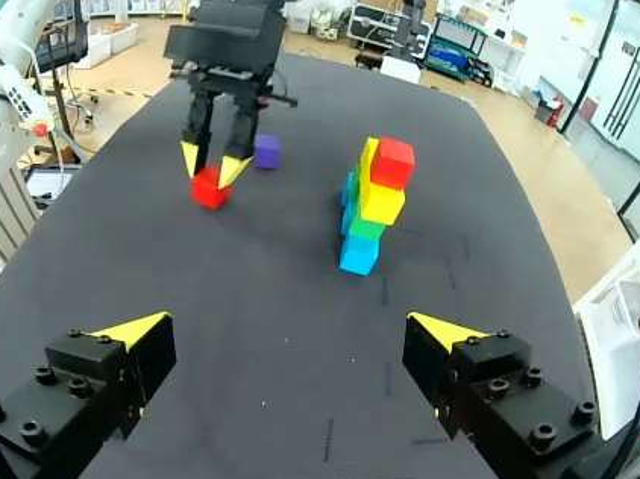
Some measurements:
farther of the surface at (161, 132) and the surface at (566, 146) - the surface at (566, 146)
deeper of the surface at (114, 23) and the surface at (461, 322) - the surface at (114, 23)
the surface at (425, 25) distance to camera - 3.00 meters
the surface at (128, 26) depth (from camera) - 2.35 meters
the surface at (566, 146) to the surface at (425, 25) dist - 2.34 meters
